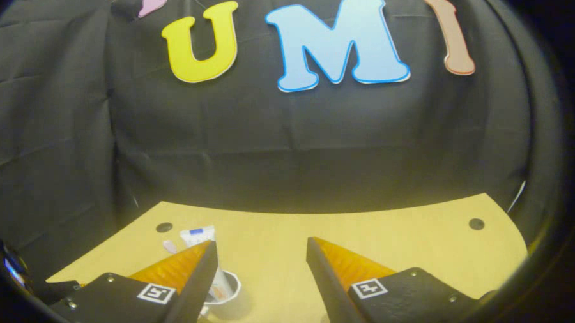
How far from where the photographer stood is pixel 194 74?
0.576 m

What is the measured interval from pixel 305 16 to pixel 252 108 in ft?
1.163

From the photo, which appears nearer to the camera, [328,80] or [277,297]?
[277,297]

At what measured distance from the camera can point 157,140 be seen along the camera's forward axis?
0.675 meters

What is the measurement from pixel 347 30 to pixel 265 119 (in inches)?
14.79

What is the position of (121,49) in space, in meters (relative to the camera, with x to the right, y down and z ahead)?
(-0.732, -0.574, 0.557)

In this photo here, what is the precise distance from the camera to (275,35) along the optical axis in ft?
1.606

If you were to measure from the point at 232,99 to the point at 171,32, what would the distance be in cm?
41.0

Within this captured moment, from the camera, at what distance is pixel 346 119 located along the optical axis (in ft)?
1.670

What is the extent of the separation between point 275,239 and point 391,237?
0.878ft

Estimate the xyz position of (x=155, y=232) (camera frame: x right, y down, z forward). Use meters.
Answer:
(-0.367, 0.242, 0.467)

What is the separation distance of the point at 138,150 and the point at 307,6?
2.904 feet

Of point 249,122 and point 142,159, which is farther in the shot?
point 142,159

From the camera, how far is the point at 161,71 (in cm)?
58.0

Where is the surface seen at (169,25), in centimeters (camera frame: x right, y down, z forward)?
(-41.8, -57.4, 50.6)

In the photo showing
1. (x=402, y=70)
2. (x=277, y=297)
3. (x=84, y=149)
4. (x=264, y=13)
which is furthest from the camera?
(x=84, y=149)

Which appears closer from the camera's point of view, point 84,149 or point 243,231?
point 243,231

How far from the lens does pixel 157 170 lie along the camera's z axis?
720 millimetres

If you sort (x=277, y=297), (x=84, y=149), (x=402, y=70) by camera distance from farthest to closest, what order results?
(x=84, y=149)
(x=402, y=70)
(x=277, y=297)

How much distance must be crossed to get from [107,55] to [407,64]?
1233 millimetres

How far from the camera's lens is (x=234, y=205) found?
70.1 cm

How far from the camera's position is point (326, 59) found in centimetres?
47.2

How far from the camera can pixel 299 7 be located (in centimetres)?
42.9
